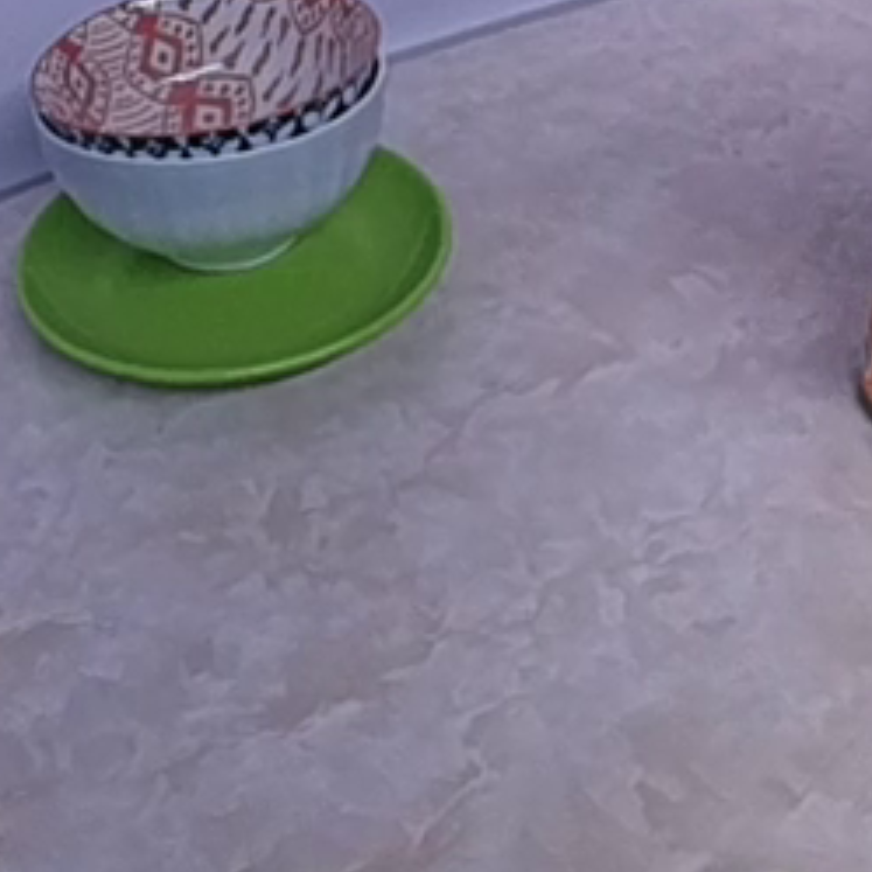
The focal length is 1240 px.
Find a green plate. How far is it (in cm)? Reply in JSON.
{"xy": [113, 306], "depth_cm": 41.4}
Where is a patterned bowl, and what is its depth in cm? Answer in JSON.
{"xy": [222, 61], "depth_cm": 45.0}
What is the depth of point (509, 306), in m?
0.414
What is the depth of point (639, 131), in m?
0.498
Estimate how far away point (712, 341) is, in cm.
39.4
